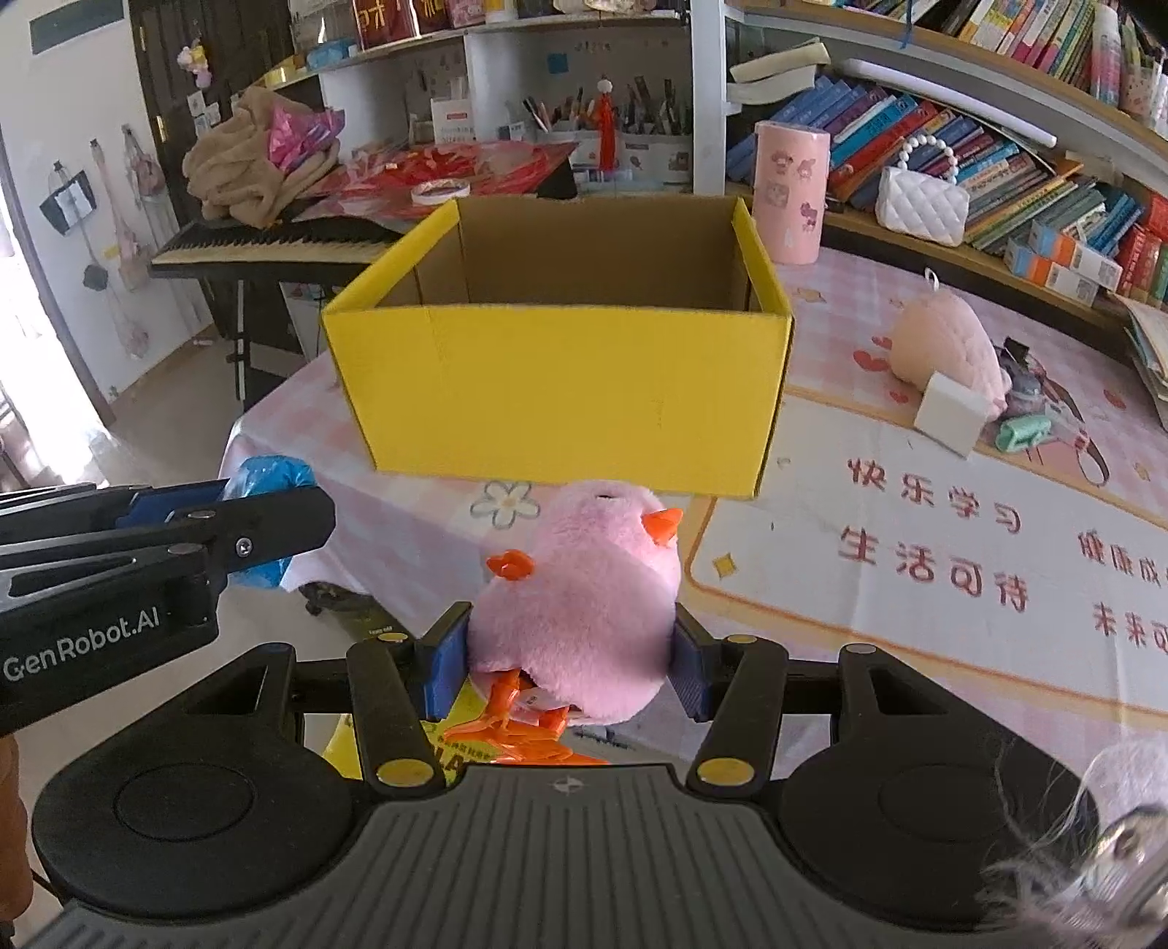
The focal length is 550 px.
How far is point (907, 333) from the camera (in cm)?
35.2
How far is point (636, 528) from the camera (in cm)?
13.6
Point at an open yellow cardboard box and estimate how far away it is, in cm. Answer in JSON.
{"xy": [563, 380], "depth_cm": 27.4}
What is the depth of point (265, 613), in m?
1.154
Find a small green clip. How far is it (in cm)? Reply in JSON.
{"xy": [1023, 433], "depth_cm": 31.0}
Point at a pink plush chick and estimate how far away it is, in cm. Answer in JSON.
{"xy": [585, 606], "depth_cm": 11.6}
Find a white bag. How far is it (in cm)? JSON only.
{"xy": [922, 199], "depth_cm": 51.8}
